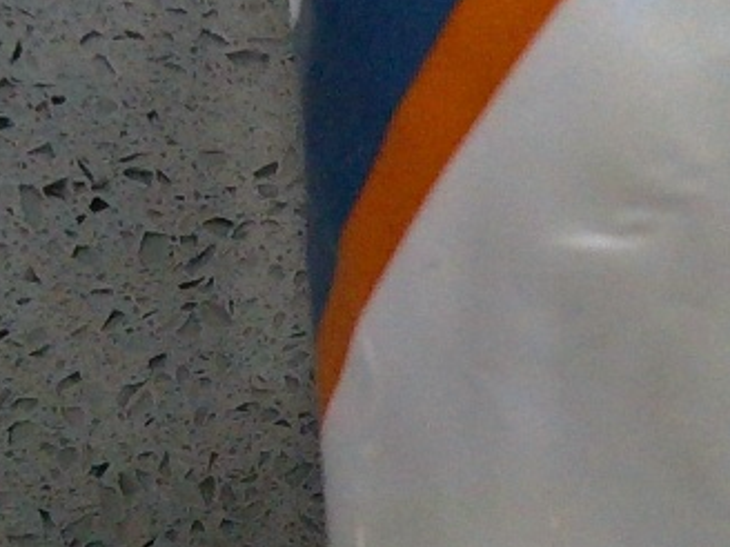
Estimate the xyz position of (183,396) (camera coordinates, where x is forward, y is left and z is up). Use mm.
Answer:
(99, 19, -14)

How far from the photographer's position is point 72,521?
97mm

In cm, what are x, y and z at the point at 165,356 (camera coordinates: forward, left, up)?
(9.8, 2.1, -0.9)

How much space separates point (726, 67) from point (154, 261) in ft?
0.197

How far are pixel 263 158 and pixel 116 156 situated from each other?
0.60 inches

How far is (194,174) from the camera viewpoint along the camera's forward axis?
9.7cm

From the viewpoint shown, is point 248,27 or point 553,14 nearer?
point 553,14

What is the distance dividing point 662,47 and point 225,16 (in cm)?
4.9

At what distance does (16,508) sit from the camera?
0.095m

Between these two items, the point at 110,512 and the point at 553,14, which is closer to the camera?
the point at 553,14

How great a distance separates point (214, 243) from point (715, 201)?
0.055 meters

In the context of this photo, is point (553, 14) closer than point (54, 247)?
Yes

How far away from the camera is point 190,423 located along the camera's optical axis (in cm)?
10.0

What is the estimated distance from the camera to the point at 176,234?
97 mm

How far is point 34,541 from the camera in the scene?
0.315 feet

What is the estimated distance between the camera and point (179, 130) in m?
0.095

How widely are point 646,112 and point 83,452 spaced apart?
67 mm

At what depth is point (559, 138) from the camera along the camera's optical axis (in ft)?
0.218

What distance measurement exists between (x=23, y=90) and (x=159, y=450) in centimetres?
3.9

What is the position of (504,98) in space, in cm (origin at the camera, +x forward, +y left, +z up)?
(6.9, -1.1, 1.4)

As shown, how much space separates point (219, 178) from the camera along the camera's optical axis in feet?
0.321
